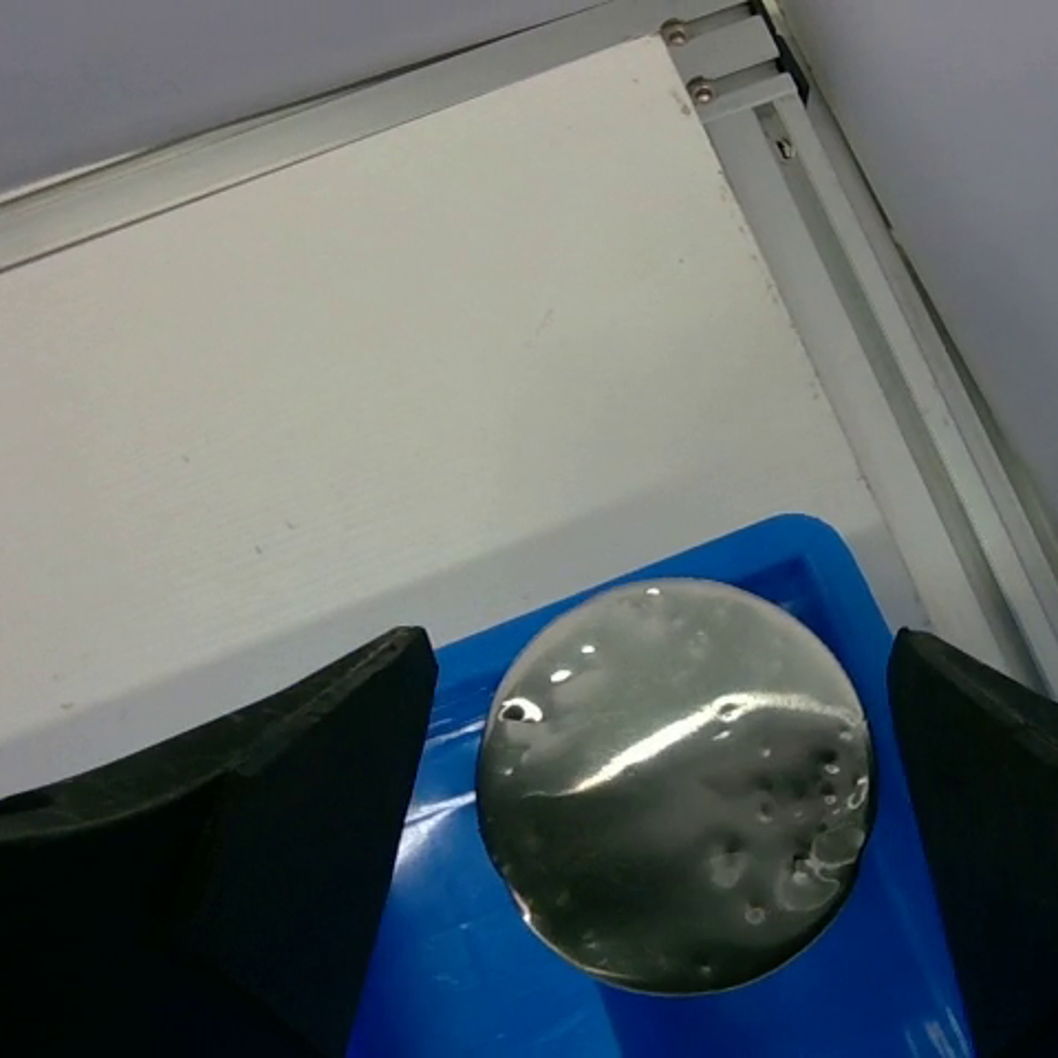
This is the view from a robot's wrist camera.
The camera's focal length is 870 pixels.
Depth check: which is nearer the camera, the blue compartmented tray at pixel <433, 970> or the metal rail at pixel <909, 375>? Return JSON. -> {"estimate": "blue compartmented tray"}
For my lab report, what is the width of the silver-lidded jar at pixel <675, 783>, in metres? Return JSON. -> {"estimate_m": 0.055}
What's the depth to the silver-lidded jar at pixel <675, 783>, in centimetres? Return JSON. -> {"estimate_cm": 11.9}
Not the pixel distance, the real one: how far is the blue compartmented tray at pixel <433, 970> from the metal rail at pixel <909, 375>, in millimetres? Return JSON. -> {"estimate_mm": 250}
